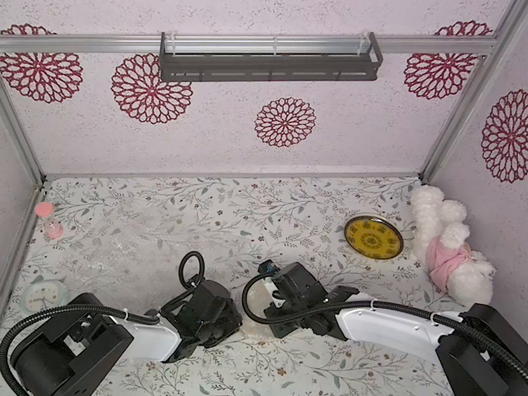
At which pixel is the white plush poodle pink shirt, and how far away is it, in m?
(442, 233), 0.938 m
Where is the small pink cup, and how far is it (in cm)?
(54, 230), 108.3 cm
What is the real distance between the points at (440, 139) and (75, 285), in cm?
106.2
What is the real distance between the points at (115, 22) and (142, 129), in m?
0.300
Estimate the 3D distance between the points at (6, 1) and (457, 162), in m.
1.198
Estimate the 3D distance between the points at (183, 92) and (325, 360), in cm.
73.5
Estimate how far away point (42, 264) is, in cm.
104.7
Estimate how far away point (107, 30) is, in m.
0.934
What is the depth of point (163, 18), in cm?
91.4
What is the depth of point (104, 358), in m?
0.478
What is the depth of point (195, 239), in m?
1.091
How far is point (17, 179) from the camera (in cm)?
117.9
